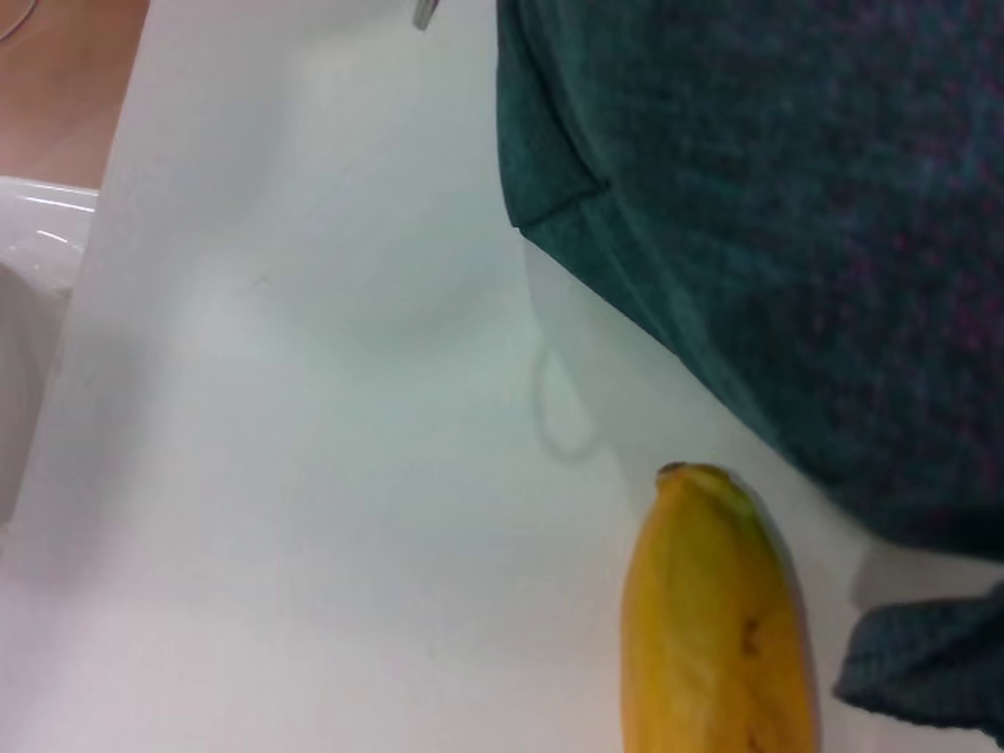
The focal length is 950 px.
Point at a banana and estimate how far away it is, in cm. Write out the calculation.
Pixel: (716, 681)
Edges: (623, 608), (797, 608)
Size in the image = 797 − 623 = 174 px
True size ≈ 3.7 cm
Depth = focal length × true size ÷ size in the image = 950 × 3.7 ÷ 174 = 20.2 cm
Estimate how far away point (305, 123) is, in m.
0.23
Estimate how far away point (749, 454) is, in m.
0.22
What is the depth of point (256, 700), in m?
0.21
